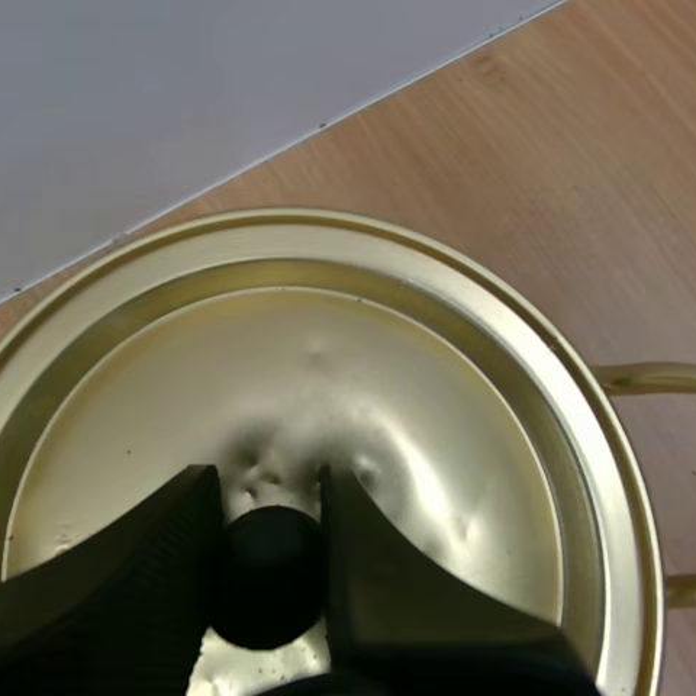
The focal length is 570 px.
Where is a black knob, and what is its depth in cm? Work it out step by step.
Location: (268, 580)
Endpoints: (264, 649), (276, 505)
Apparent size = sqrt((276 - 264)**2 + (649 - 505)**2) = 144 px
Real size ~ 2.8 cm
Distance from the camera = focal length * real size / apparent size = 570 * 2.8 / 144 = 11.1 cm
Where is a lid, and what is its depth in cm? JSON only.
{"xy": [437, 421], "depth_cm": 13.5}
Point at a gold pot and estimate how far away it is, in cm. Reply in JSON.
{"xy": [614, 500], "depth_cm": 12.7}
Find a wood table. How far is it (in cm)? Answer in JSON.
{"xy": [669, 174], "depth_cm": 22.0}
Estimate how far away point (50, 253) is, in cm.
21.3
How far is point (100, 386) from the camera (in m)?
0.14
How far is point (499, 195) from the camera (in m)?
0.22
